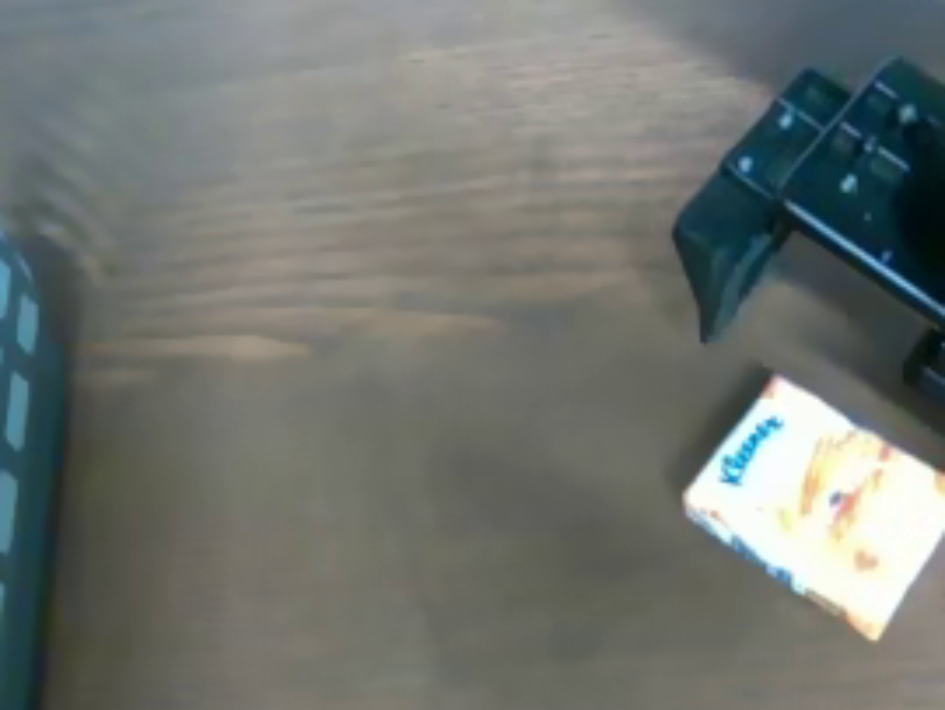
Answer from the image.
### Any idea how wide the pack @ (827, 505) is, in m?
Approximately 0.074 m

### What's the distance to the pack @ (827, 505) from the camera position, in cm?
Approximately 35.8 cm

